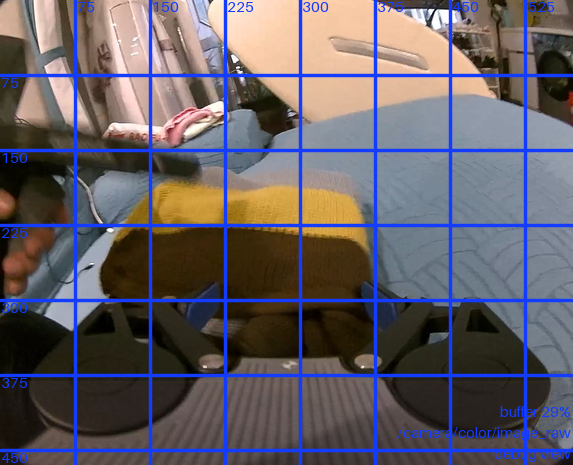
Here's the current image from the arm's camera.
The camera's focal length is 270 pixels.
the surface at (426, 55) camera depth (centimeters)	62.8
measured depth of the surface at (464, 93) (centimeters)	66.8
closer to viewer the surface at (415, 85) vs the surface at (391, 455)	surface at (391, 455)
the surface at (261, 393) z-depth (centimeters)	4.9
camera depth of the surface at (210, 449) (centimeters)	3.4
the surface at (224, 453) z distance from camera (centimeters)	3.4
